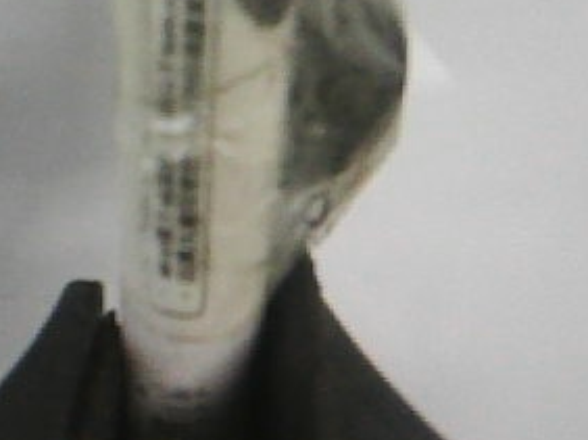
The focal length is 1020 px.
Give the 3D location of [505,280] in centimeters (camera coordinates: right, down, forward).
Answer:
(4.1, 1.1, 20.8)

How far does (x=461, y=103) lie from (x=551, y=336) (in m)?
0.071

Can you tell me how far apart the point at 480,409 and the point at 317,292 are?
0.136 meters

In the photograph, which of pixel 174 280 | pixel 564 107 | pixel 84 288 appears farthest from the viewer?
pixel 564 107

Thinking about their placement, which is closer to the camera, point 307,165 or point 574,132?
point 307,165

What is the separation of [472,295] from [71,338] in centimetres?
11.9

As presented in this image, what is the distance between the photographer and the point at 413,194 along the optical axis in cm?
18.7

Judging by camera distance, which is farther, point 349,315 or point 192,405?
point 349,315

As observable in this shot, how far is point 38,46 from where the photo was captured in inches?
6.00

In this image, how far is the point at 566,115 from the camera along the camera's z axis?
0.178 meters

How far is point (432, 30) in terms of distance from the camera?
0.161 metres

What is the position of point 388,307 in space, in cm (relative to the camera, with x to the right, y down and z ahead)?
(1.9, 1.7, 20.9)

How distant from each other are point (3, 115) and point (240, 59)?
0.286 ft

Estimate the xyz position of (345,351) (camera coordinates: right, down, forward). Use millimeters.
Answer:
(5, 13, 104)

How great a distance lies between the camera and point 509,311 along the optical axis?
0.215 m

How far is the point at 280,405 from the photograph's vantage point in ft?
0.330

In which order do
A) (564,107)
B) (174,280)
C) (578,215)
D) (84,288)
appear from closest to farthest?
(174,280) → (84,288) → (564,107) → (578,215)

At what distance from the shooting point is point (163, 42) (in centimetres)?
8.3

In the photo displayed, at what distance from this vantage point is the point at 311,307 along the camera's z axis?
4.29 inches

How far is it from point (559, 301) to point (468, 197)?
39mm

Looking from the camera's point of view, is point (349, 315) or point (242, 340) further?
point (349, 315)

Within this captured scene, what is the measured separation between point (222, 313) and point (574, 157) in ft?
0.343

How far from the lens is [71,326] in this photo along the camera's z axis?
10.8 cm
